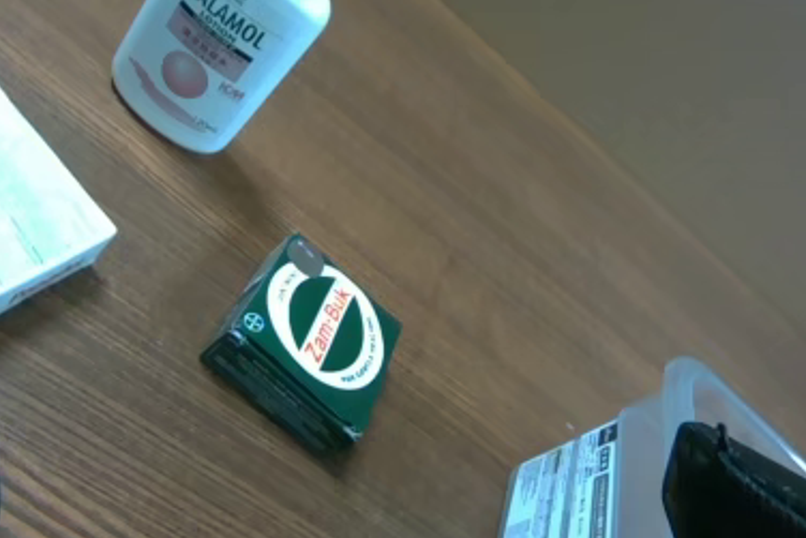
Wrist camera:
the bottle at (232, 18) fingertip range: 20.0 cm
the Hansaplast box at (303, 346) lateral side: left
fingertips to the Hansaplast box at (303, 346) along approach axis: 13.5 cm
